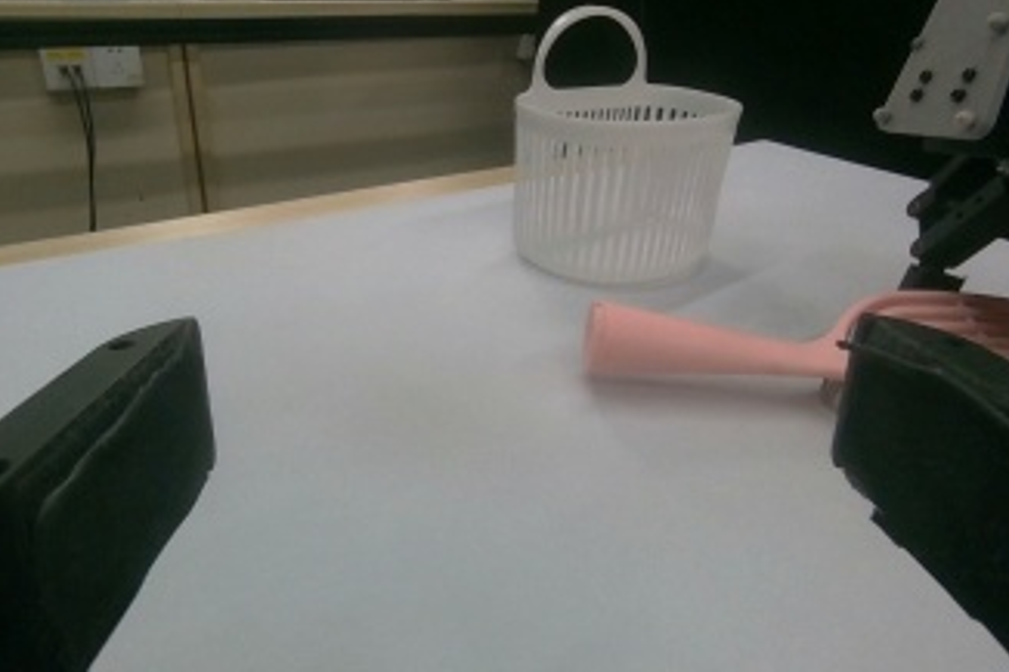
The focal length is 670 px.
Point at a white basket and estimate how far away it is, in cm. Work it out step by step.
Position in the image: (623, 174)
Endpoints: (516, 125), (723, 176)
Apparent size = √((723 − 516)² + (176 − 125)²) = 213 px
True size ≈ 12.0 cm
Depth = focal length × true size / apparent size = 670 × 12.0 / 213 = 37.7 cm
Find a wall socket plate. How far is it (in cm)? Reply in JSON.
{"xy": [91, 69], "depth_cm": 125.7}
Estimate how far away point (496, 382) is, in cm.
29.3
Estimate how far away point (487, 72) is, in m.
1.785
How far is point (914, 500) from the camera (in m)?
0.076
